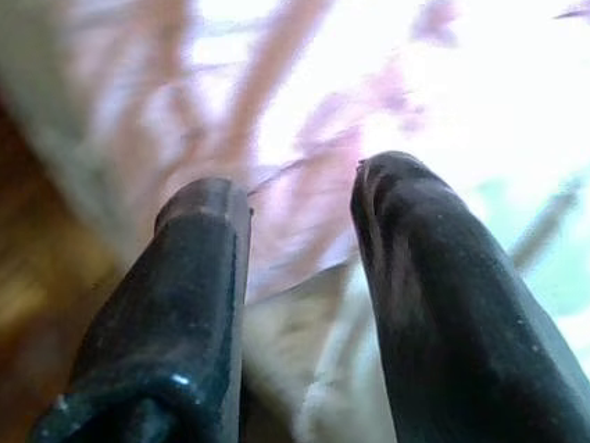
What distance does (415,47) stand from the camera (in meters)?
0.214

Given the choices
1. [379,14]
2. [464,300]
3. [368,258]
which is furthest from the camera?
[379,14]

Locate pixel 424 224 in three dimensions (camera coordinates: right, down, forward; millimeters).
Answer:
(17, 0, 72)

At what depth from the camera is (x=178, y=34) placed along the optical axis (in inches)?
8.27

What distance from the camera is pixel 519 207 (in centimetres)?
23.2

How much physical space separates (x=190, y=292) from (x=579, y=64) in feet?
0.730

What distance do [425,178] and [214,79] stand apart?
0.143 m

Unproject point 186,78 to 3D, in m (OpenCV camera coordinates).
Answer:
(-0.042, -0.054, 0.214)

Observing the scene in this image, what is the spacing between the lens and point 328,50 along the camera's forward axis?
8.25 inches

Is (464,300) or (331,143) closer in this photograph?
(464,300)

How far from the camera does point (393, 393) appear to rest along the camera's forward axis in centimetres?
7.3

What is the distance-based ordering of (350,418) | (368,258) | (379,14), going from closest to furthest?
(368,258) < (379,14) < (350,418)

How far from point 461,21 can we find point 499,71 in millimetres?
25

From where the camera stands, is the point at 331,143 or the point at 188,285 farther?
the point at 331,143

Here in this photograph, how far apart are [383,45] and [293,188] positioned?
0.063 meters

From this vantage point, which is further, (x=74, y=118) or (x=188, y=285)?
(x=74, y=118)

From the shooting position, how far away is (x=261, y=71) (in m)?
0.210

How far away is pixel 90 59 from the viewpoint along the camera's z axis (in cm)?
22.5

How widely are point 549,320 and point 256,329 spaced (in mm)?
191

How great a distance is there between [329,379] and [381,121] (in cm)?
12.3

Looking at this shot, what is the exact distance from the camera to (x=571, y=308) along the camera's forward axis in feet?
0.803

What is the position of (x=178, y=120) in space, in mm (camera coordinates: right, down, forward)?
(-46, -40, 219)

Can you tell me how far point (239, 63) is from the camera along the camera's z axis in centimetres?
21.0
